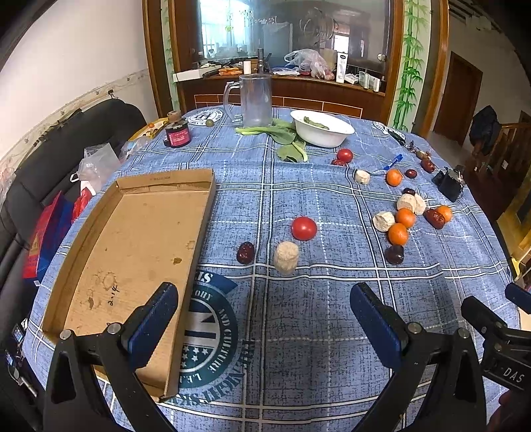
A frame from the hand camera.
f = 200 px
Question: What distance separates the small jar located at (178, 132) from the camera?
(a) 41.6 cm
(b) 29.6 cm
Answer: (a)

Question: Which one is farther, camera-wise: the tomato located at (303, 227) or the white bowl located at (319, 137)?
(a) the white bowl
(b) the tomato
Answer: (a)

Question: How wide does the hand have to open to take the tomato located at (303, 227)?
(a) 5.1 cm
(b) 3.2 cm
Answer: (b)

